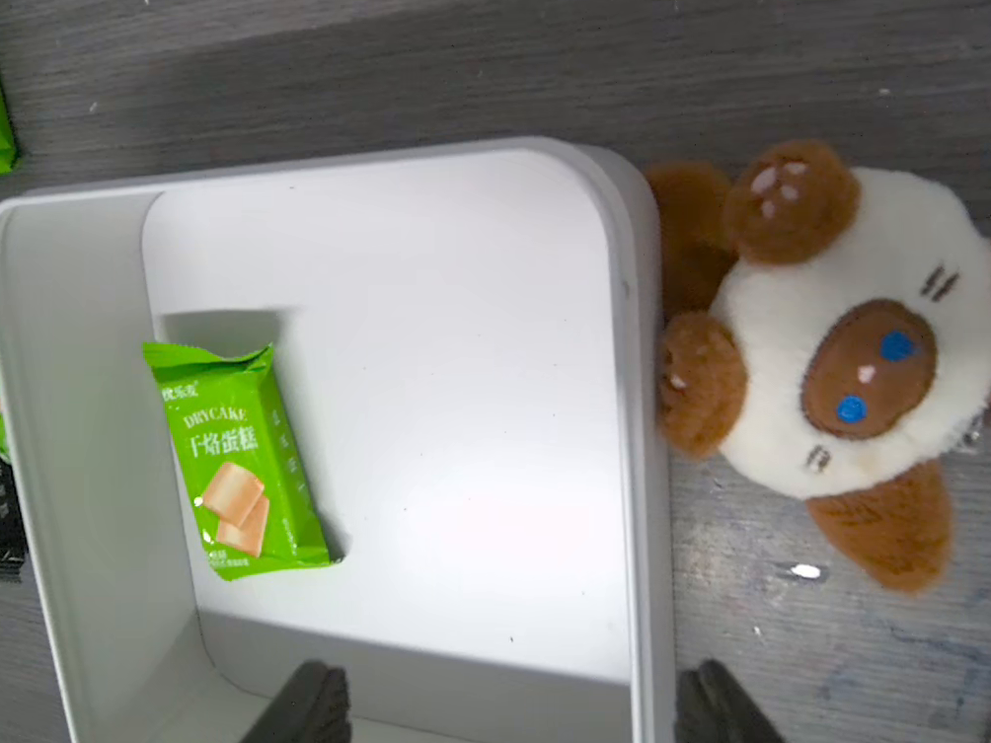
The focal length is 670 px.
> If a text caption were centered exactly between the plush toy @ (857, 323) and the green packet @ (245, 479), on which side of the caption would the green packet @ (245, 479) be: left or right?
Left.
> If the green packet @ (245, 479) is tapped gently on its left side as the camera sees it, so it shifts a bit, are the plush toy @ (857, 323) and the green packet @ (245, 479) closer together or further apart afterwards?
Closer together.
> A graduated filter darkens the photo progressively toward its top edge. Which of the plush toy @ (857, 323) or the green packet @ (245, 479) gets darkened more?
The plush toy.
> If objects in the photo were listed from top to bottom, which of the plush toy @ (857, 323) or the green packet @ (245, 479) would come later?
The green packet.
